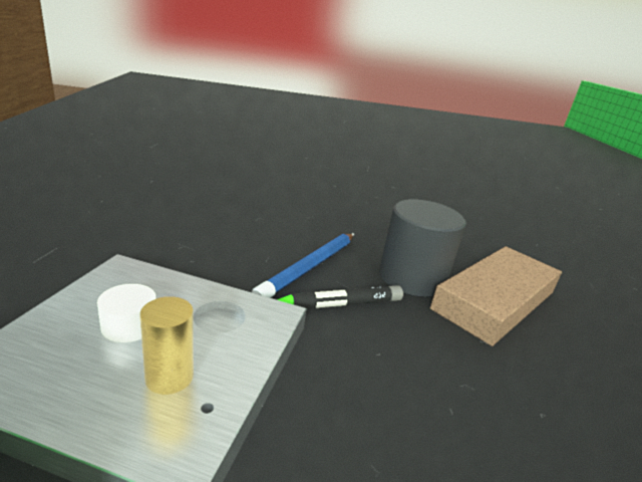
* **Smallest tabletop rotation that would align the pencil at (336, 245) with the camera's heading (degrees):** 29
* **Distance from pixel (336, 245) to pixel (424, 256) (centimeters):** 7.6
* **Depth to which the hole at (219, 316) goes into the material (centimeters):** 0.5
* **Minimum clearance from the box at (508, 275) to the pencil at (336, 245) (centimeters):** 8.4
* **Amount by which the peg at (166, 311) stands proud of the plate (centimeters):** 3.6
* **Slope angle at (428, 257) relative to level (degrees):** 90
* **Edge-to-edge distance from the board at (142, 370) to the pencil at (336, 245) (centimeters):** 1.0
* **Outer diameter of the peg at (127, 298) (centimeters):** 2.6
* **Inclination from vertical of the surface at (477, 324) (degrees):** 0
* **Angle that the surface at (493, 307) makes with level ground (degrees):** 1
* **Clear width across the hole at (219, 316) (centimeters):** 2.8
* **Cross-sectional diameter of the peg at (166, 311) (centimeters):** 2.1
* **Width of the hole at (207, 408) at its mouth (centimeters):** 0.5
